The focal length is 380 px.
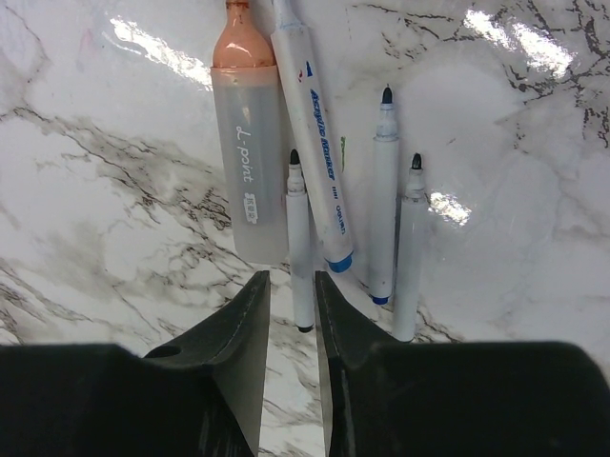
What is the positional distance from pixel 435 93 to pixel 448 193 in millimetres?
37

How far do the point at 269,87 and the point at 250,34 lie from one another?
17mm

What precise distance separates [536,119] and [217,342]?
0.119 meters

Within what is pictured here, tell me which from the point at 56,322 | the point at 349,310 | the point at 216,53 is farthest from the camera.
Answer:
the point at 56,322

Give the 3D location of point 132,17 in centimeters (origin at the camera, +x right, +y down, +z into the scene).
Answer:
(-6.5, -7.9, 13.7)

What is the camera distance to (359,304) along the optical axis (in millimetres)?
174

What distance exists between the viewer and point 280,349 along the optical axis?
0.660 feet

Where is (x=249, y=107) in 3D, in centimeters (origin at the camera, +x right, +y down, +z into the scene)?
(-2.0, -4.2, 12.8)

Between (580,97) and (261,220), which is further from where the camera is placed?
(261,220)

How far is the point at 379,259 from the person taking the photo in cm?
15.7

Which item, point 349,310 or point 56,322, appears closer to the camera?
point 349,310

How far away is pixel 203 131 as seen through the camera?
0.152 metres

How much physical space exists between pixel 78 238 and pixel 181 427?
0.582 ft

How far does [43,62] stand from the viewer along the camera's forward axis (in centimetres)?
15.4

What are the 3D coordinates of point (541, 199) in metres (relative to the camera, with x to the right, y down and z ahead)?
(0.084, -0.011, 0.133)

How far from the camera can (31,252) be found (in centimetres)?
21.4

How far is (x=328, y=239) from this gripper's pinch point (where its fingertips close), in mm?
22

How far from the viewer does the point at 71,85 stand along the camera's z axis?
156 millimetres

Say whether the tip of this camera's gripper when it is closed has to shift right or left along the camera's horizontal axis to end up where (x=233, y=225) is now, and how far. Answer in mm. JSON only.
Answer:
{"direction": "left", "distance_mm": 25}

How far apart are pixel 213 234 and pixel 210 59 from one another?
0.076 meters

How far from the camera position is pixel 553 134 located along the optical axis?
0.122 m

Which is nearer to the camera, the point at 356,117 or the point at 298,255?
the point at 356,117

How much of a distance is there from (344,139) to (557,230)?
8.5cm

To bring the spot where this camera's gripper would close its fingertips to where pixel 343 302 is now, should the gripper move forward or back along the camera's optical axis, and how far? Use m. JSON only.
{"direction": "back", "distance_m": 0.042}

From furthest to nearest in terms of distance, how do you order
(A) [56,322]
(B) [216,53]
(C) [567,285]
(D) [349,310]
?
(A) [56,322] → (C) [567,285] → (B) [216,53] → (D) [349,310]

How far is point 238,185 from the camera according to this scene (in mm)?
143

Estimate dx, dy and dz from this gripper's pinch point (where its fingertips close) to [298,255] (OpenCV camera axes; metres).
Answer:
(0.002, -0.009, 0.010)
